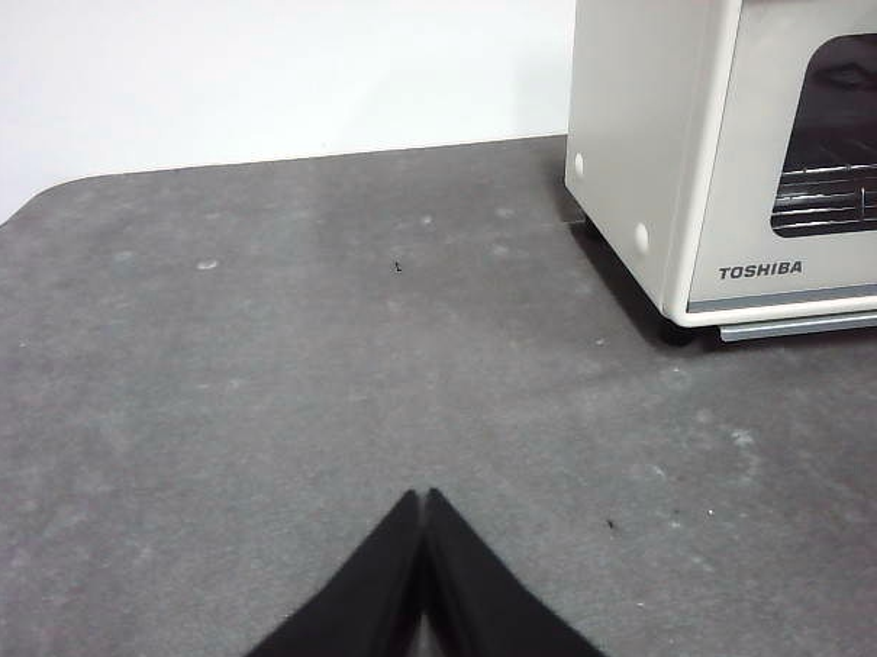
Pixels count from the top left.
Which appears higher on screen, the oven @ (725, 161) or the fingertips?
the oven @ (725, 161)

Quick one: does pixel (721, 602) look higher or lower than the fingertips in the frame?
lower

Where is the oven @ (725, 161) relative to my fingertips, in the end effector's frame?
right 0.131 m, up 0.046 m, forward 0.195 m

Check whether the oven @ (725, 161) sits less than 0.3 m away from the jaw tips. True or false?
true

